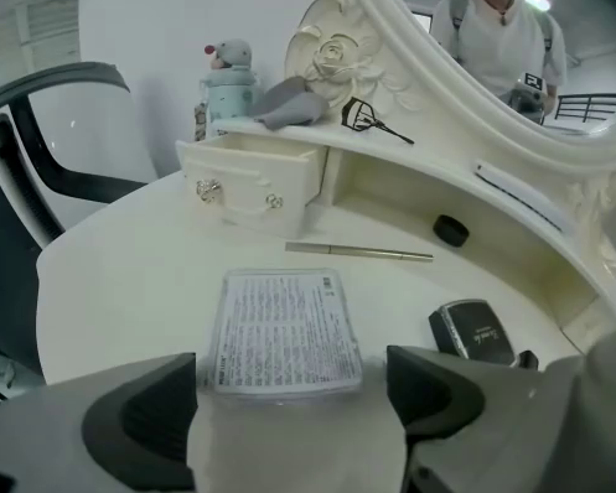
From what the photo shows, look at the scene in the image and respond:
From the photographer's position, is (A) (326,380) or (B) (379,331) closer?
(A) (326,380)

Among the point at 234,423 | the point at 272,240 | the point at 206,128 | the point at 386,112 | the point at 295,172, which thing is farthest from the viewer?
the point at 206,128

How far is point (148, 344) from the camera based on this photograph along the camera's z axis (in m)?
0.088

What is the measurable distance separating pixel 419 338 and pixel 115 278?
0.261 m

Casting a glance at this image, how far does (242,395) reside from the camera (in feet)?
0.234

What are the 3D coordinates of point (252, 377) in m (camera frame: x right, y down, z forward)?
(-0.027, 0.066, 0.078)

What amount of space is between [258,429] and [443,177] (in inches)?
8.96

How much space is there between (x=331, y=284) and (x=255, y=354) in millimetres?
70

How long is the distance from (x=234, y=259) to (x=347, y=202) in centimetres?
17.6

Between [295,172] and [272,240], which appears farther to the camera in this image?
[272,240]

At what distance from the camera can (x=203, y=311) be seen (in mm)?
114

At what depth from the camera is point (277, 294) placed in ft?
0.391

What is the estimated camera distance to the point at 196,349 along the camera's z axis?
0.094 meters

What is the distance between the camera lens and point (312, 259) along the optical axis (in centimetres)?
16.7

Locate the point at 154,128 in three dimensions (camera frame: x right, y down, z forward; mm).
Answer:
(-532, -442, 488)

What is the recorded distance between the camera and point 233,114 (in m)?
0.265

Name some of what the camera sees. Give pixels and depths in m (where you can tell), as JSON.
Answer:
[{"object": "white worktop", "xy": [124, 297], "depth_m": 0.108}, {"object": "thin pencil", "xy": [358, 250], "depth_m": 0.179}, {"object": "little drawer", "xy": [253, 186], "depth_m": 0.155}, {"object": "flat clear packet", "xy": [284, 332]}, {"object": "ornate mirror", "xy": [482, 50]}, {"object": "grey cloth", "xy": [290, 102], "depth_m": 0.197}]

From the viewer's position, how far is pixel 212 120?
10.55 inches
